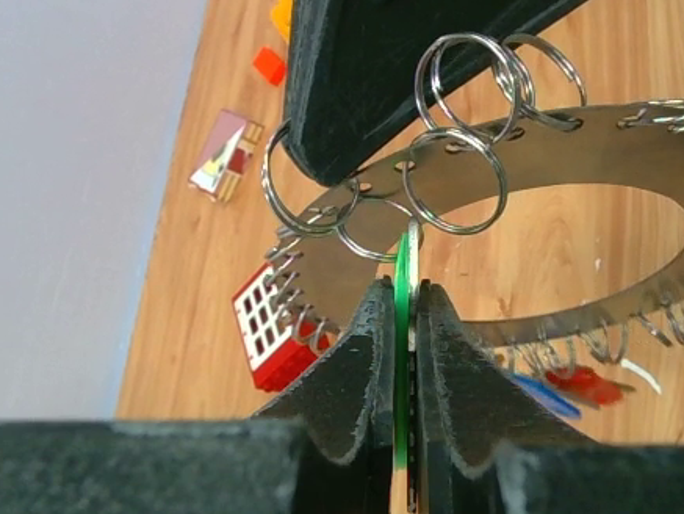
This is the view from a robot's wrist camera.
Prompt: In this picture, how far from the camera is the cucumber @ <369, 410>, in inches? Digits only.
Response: Not in this picture

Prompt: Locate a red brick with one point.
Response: <265, 333>

